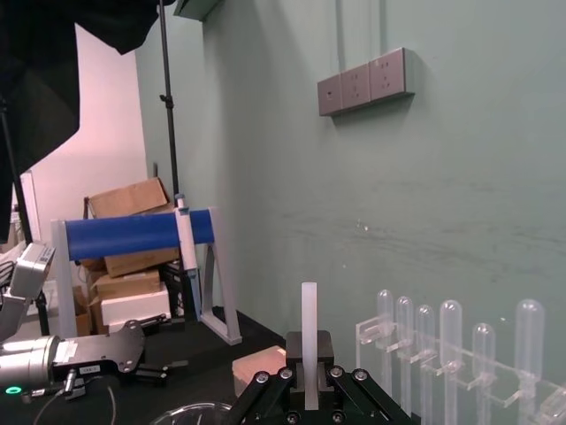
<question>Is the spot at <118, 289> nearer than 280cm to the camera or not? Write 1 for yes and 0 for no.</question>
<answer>1</answer>
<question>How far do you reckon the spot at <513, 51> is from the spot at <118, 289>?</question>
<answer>175.8cm</answer>
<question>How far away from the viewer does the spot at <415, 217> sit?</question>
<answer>74.2cm</answer>
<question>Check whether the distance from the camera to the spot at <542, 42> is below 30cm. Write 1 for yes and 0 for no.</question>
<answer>0</answer>
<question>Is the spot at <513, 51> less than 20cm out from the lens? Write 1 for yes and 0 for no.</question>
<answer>0</answer>
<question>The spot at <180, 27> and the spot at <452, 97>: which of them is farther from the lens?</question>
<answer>the spot at <180, 27></answer>
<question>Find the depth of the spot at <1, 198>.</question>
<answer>118.4cm</answer>
